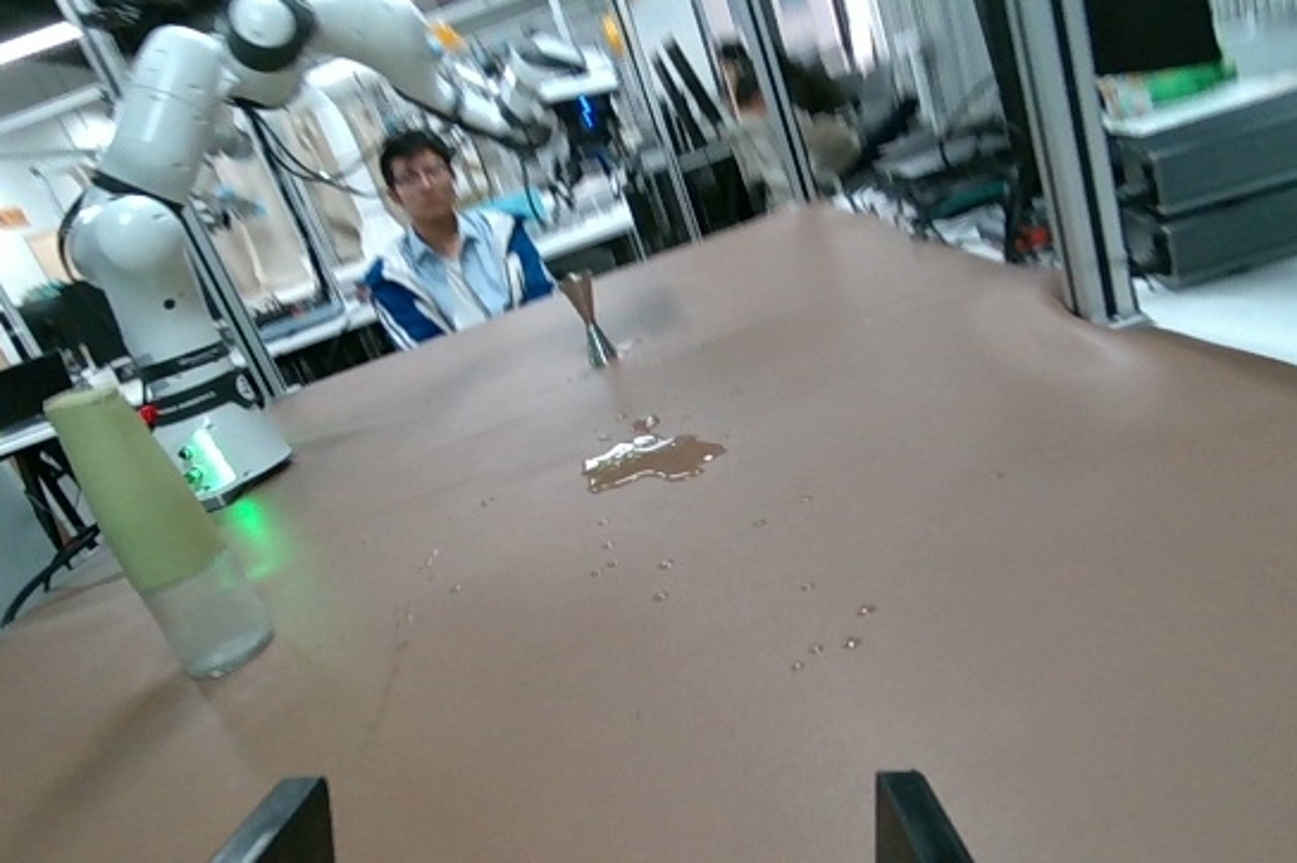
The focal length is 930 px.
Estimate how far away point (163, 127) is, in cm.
115.2
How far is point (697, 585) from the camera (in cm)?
59.9
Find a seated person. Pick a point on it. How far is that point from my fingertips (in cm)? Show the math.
Where the fingertips would meet: at (607, 783), depth ≈ 16.4 cm
Seated person: at (449, 241), depth ≈ 246.1 cm
Ahead = object depth - fingertip depth = 246.1 - 16.4 = 229.7 cm
Right of the fingertips ≈ -57.3 cm
Down from the fingertips ≈ -60.8 cm
Straight-line distance = sqrt(ahead^2 + right^2 + down^2) = sqrt(229.7^2 + (-57.3)^2 + (-60.8)^2) = 244.4 cm
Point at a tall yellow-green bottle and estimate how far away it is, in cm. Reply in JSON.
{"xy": [163, 528], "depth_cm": 67.9}
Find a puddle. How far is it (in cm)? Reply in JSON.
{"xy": [652, 456], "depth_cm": 84.1}
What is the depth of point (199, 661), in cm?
71.2
